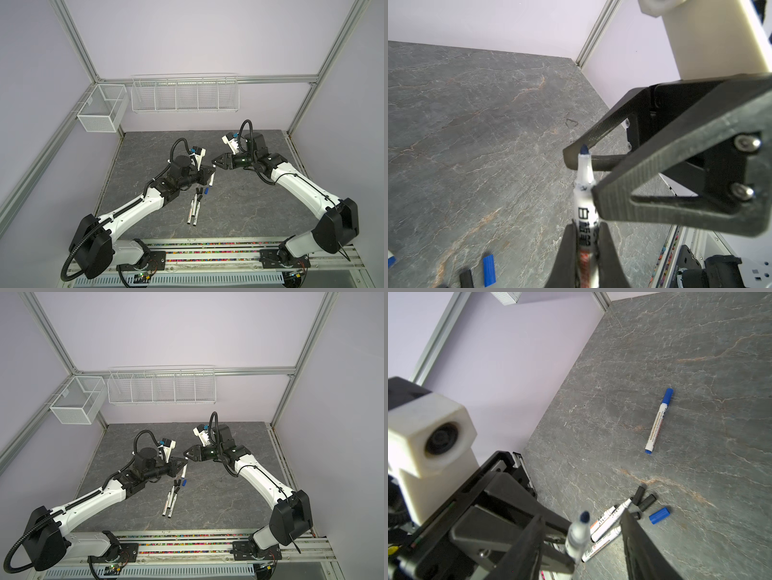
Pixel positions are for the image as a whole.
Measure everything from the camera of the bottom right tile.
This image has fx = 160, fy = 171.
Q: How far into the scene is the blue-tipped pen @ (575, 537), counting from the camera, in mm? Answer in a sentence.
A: The camera is separated from the blue-tipped pen @ (575, 537) by 100 millimeters.
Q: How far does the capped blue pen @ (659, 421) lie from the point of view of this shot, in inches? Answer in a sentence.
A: The capped blue pen @ (659, 421) appears at a camera distance of 13.0 inches.
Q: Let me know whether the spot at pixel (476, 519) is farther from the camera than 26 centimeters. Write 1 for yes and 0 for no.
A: 0
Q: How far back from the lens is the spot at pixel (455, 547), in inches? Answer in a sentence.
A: Along the camera's viewing axis, the spot at pixel (455, 547) is 4.5 inches out.
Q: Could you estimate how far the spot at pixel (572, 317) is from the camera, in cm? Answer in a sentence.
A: Measured from the camera, the spot at pixel (572, 317) is 61.2 centimeters away.
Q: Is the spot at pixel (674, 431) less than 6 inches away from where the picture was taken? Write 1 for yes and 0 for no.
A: 0
